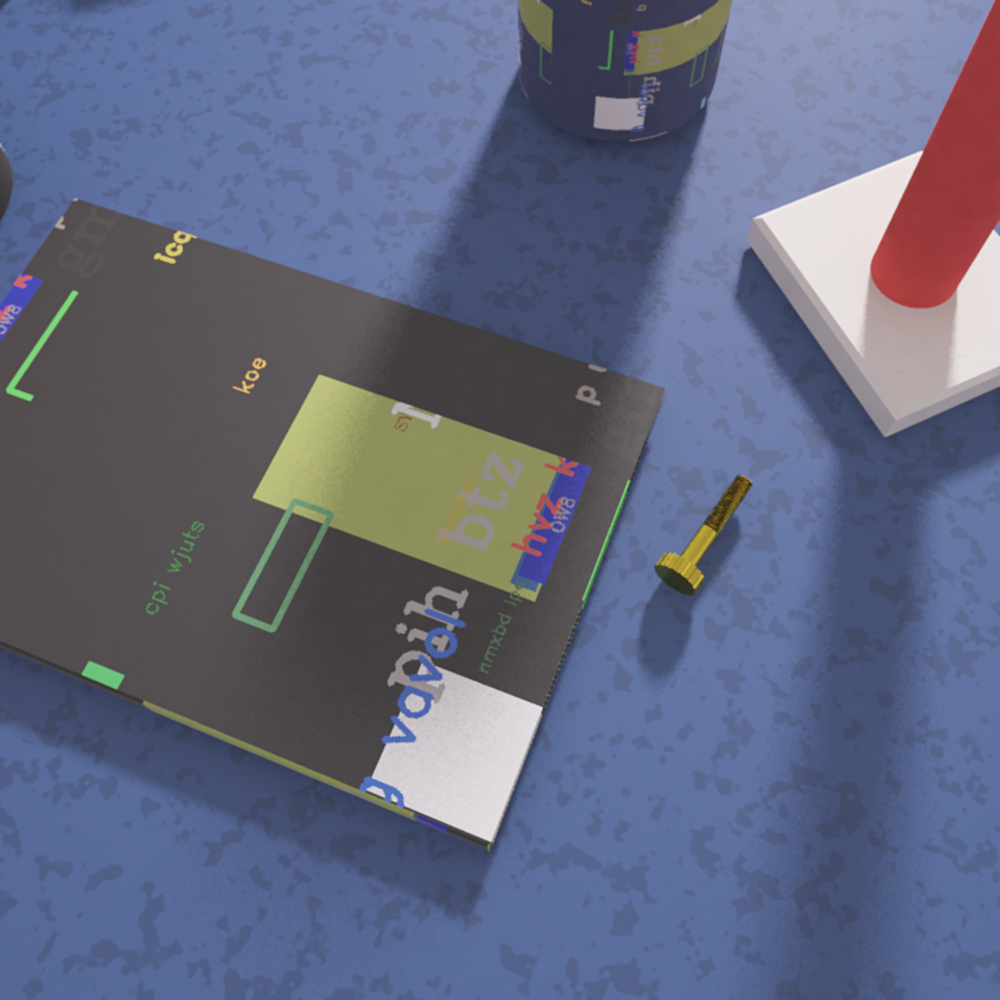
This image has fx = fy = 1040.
Q1. Tell me the distance from the camera to the bolt at pixel (x=685, y=565). In cm, please.
A1. 30.1

Q2. Tell me the distance from the camera to the surface at (x=545, y=512). In cm, please.
A2. 31.5

Q3. Tell me the distance from the camera to the surface at (x=511, y=327). In cm, please.
A3. 35.4

